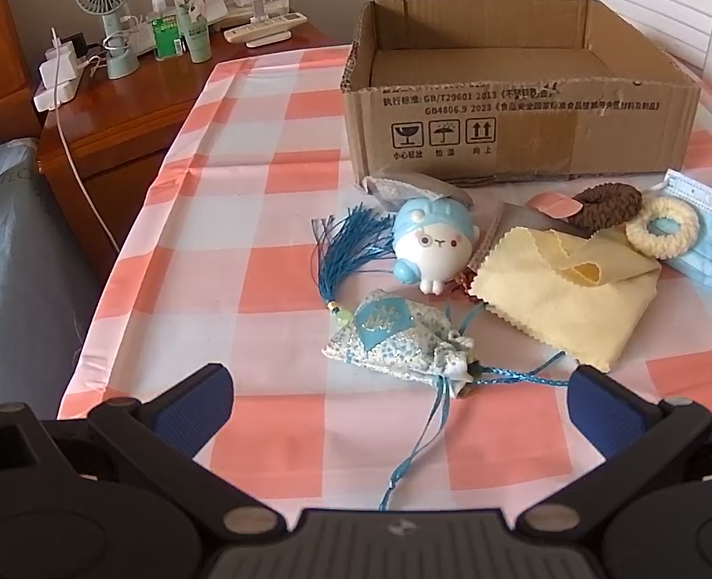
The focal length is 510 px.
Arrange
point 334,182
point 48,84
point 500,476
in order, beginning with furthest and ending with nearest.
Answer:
1. point 48,84
2. point 334,182
3. point 500,476

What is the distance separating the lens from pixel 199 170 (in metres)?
0.39

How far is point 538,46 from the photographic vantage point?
0.50m

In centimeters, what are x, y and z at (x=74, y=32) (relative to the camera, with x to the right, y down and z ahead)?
(-58.1, -49.6, 82.4)

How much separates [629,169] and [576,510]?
34.3 cm

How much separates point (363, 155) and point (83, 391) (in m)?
0.23

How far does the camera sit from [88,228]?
68.1 centimetres

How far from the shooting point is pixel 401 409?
0.24 m

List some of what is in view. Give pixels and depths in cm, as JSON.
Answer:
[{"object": "cream scrunchie", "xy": [662, 226], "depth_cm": 27.2}, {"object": "wooden nightstand", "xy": [125, 109], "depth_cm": 65.0}, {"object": "fan", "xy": [108, 13], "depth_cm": 68.0}, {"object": "pink-and-white checked cloth", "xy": [284, 206], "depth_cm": 36.2}, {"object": "yellow cloth", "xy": [566, 295], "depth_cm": 24.9}, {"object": "blue-white plush toy", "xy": [438, 244], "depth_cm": 26.8}]

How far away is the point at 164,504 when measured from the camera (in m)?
0.06

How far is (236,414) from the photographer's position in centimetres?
25.1

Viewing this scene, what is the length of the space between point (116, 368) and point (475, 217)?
0.802 ft

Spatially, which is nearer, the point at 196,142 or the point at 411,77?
the point at 196,142

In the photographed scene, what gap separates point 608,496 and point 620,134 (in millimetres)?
321

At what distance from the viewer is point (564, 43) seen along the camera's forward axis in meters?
0.49

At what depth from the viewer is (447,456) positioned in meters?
0.22

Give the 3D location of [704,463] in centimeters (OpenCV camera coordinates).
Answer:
(6.4, 3.5, 7.7)

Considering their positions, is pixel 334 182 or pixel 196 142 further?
pixel 196 142
